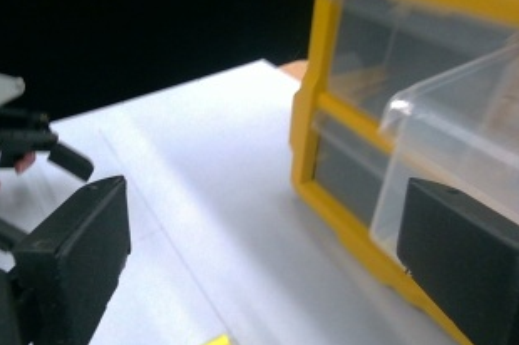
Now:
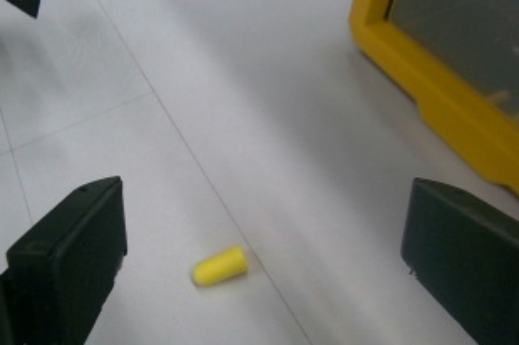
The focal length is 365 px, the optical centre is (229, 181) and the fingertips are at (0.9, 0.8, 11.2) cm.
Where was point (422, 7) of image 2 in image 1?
[336, 171]
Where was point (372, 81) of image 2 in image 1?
[309, 218]
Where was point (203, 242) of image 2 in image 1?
[201, 334]
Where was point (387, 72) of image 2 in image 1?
[317, 213]
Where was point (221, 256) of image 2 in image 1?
[213, 341]
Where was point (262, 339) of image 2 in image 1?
out of view
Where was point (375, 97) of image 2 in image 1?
[311, 230]
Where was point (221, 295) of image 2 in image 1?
out of view
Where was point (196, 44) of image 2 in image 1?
[190, 193]
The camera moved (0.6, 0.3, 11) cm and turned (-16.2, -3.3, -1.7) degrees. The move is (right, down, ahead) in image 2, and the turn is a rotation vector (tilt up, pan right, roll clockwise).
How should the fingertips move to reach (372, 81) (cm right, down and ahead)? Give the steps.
Same point in image 1: (309, 218)
Lens distortion: small
Corrected for the turn = (309, 218) rotated by (16.2, 3.3, 1.7) degrees = (333, 116)
Shift in x = 333 - 372 = -39 px
Pixels from centre = 333 - 229 = 104 px
Depth = (focal length * move right - pixels from centre * move ahead) / shift = (365 * 0.6 - 104 * 11) / (-39) = (219 - 1144) / (-39) = -925 / (-39) = 23.7 cm
Right of the camera = (x - centre x) * depth / focal length = (372 - 229) * 23.7 / 365 = 9.3 cm
Down from the camera = (y - centre y) * depth / focal length = (81 - 181) * 23.7 / 365 = -6.5 cm
Offset = (right, down, depth) - fingertips = (9.3, -6.5, 23.7) - (0.9, 0.8, 11.2) = (8.4, -7.3, 12.5) cm
Between the fingers? no
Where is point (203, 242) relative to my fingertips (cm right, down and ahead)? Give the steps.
Same point in image 1: (201, 334)
Lens distortion: small, but the shift is too small to rely on once the turn is undone
Depth by eye: about 17.8 cm
Right of the camera = (x - centre x) * depth / focal length = (203 - 229) * 17.8 / 365 = -1.3 cm
Down from the camera = (y - centre y) * depth / focal length = (242 - 181) * 17.8 / 365 = 3.0 cm
Offset = (right, down, depth) - fingertips = (-1.3, 3.0, 17.8) - (0.9, 0.8, 11.2) = (-2.2, 2.2, 6.6) cm
Between the fingers? no
